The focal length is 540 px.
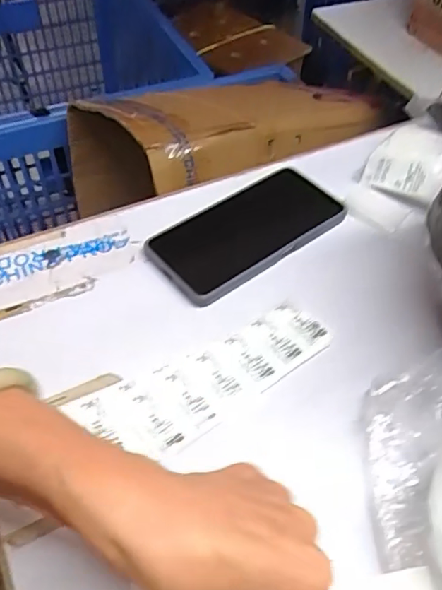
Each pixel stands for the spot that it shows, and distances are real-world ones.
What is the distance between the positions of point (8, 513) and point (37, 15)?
1.604m

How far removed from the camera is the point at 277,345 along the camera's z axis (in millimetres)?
380

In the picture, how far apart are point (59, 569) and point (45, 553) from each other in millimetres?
12

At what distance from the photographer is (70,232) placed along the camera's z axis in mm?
455

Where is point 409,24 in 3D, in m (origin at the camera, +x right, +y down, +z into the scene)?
(0.298, -0.429, 0.854)

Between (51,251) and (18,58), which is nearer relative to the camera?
(51,251)

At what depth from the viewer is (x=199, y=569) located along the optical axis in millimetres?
213

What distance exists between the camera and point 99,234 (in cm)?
45.1

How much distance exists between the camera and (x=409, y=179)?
0.470 m

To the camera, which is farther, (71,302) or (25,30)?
(25,30)

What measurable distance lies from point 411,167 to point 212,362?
9.86 inches

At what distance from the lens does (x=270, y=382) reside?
1.204ft

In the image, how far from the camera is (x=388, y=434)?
327 mm

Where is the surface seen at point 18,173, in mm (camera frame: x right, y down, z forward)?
(-406, -243, 1079)

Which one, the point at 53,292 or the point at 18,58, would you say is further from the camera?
the point at 18,58

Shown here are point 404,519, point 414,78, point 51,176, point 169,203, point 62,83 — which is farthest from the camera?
point 62,83

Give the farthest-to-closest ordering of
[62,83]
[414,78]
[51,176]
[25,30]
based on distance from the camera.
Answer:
[62,83]
[25,30]
[51,176]
[414,78]

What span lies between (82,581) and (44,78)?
170.7cm

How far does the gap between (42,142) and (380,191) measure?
760 millimetres

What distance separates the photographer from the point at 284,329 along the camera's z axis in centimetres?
38.8

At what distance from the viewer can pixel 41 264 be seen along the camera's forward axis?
427 millimetres

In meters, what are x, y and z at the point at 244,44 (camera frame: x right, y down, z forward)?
(0.055, -0.582, 1.255)

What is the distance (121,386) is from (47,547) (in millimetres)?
103
